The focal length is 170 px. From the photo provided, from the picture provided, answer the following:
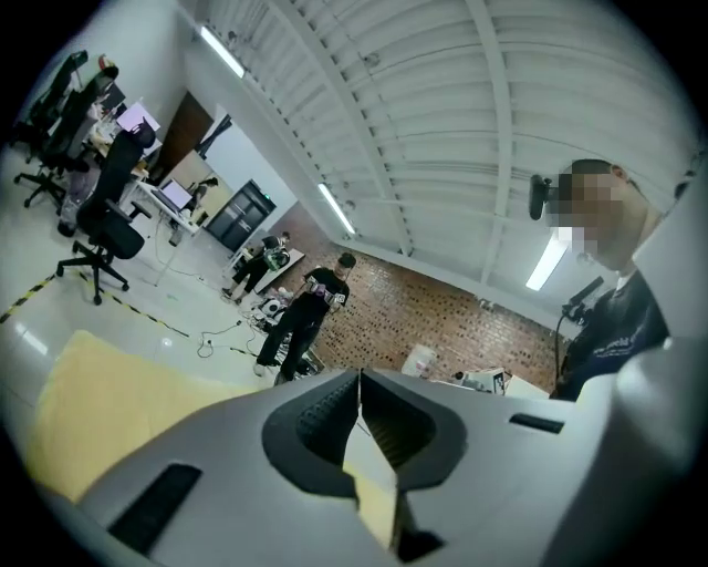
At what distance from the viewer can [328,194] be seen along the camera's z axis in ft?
8.659

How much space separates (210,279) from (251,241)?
4803 millimetres

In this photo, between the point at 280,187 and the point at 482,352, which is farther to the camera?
the point at 280,187

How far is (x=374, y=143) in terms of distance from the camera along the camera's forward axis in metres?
1.720

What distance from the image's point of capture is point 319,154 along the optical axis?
2.447 m

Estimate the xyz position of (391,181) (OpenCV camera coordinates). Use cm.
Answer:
(48.6, -149.7, 214.5)

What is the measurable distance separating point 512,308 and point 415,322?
150.7cm

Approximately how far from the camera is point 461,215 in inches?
73.88

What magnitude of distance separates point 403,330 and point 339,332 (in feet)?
3.912

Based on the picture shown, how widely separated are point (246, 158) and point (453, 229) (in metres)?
7.728

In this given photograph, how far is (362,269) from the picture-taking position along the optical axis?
11.862 feet

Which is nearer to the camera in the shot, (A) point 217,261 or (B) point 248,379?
(B) point 248,379

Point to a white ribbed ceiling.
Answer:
(422, 112)

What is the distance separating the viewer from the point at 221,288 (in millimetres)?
2541

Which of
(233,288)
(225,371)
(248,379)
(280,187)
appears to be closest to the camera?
(225,371)

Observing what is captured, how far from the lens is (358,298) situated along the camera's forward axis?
10.698ft

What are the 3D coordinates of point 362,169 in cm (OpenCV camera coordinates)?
(7.9, -177.0, 226.4)

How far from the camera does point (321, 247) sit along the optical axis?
464.7 cm
